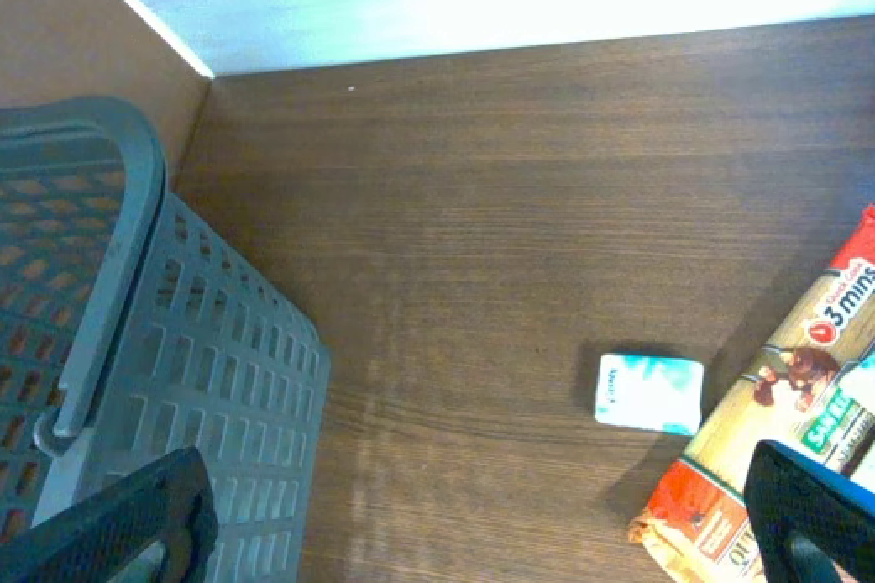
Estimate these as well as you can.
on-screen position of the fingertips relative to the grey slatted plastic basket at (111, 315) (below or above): Below
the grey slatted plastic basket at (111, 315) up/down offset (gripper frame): Down by 4.2 cm
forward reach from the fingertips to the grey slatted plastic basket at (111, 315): 13.0 cm
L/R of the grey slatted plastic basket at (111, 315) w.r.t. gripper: Left
